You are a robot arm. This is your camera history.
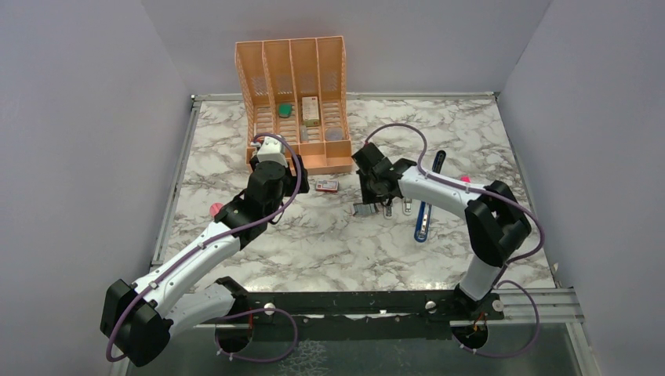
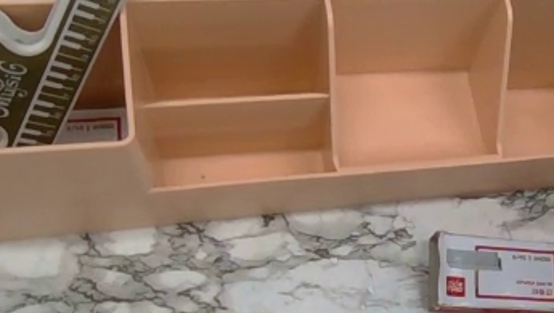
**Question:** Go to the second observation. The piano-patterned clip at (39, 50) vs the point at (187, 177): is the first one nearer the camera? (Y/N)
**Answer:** Y

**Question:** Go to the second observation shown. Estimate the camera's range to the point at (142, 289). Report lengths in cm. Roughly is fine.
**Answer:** 34 centimeters

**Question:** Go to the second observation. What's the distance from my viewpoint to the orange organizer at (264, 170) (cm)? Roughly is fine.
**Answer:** 35 centimeters

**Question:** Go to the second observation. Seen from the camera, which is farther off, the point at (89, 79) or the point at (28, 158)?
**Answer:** the point at (89, 79)

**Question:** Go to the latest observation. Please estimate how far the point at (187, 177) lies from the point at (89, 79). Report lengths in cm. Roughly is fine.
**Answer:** 6 centimeters

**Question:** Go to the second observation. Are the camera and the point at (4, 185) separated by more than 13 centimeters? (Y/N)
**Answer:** Y

